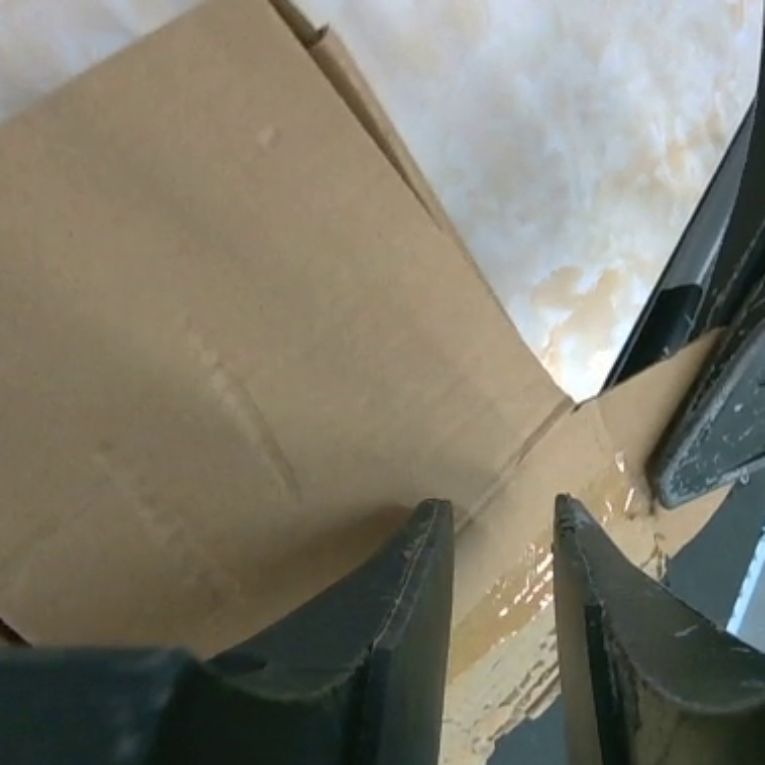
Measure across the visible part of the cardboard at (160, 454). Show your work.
Actual size ≈ 10.6 cm
Endpoints: (16, 630), (407, 156)
Apparent size = √((407 − 16)² + (630 − 156)²) = 614 px
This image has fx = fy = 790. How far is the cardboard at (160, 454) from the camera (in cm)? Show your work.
Distance = focal length × actual size / apparent size = 790 × 10.6 / 614 = 13.6 cm
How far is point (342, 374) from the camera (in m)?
0.147
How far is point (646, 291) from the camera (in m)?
0.334
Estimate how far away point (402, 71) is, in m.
0.245
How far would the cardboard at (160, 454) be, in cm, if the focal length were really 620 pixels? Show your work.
Distance = focal length × actual size / apparent size = 620 × 10.6 / 614 = 10.7 cm
